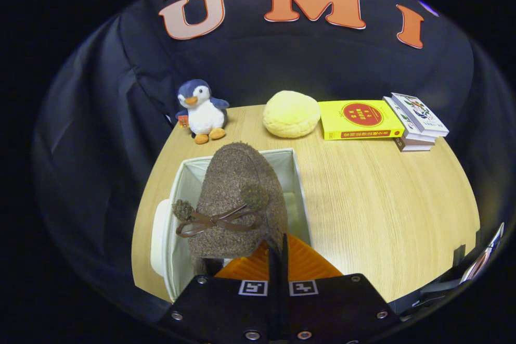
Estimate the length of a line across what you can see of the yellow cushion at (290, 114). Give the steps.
Physical size ≈ 15.8 cm
Opposite edges: (262, 114), (320, 114)
Apparent size = 320 − 262 = 58 px
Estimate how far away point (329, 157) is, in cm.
45.2
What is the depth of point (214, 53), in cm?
49.9
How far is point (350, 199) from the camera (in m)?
0.364
